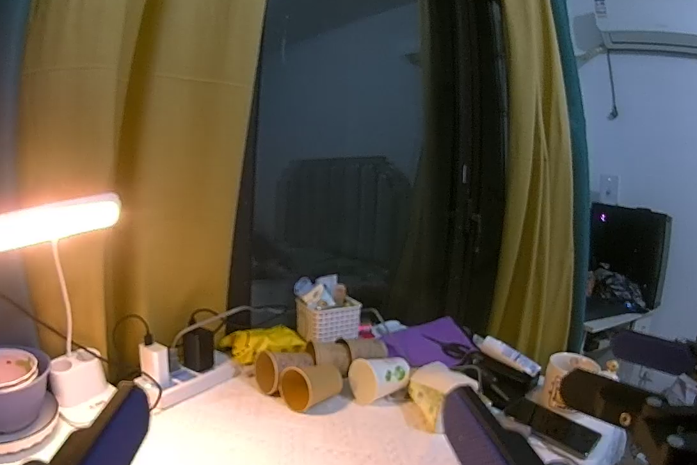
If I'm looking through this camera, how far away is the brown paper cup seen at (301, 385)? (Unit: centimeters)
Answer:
58.7 centimeters
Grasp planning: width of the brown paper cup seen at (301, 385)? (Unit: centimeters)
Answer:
5.9 centimeters
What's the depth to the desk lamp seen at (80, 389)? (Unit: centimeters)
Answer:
49.9 centimeters
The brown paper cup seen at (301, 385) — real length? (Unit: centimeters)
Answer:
9.6 centimeters
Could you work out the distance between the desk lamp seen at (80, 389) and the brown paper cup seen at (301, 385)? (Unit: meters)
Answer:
0.335 meters
